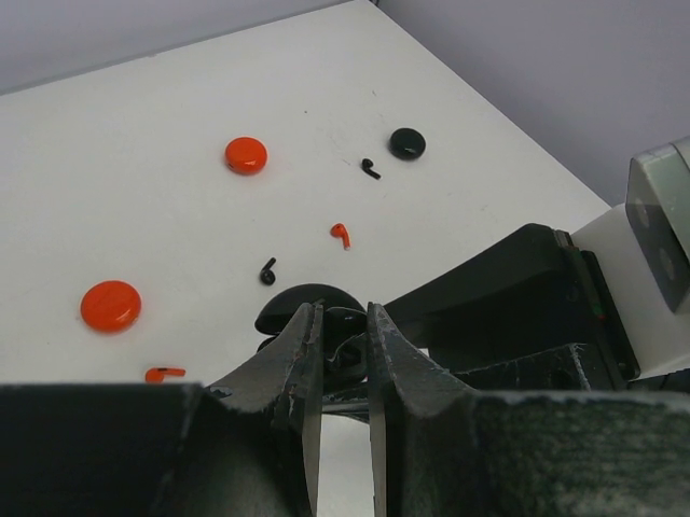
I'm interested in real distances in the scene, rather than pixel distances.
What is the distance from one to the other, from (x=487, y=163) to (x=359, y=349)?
0.495 m

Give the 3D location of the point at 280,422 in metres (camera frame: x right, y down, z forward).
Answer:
(-0.010, 0.025, 0.065)

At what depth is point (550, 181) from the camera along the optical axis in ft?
1.991

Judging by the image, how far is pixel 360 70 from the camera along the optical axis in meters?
0.645

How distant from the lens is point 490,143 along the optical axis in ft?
2.035

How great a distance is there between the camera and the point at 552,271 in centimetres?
15.3

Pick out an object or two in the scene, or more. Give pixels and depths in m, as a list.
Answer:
- black disc (406, 142): 0.562 m

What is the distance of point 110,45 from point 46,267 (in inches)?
12.94

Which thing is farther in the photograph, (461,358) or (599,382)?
(461,358)

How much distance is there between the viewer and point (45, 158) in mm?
456

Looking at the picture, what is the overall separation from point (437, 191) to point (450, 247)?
0.086 meters

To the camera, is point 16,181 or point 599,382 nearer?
point 599,382

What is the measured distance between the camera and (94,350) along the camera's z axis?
0.371 meters

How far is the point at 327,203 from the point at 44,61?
389mm

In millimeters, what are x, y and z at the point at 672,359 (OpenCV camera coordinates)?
(104, 31, 133)

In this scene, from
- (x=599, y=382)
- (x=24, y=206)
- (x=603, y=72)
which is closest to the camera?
(x=599, y=382)

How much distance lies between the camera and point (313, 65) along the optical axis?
2.059 ft

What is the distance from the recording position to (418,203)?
1.753 feet
